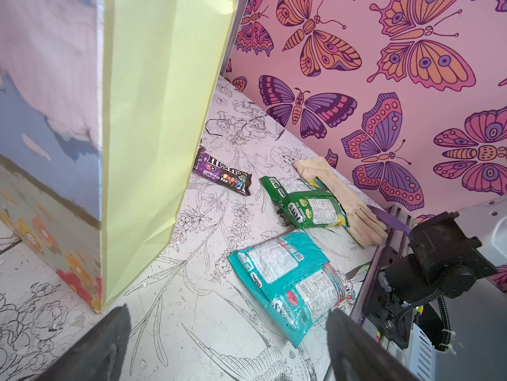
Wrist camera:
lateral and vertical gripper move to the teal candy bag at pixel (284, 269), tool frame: right 7.8cm, down 14.2cm
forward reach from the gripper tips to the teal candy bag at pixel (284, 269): 17.3cm
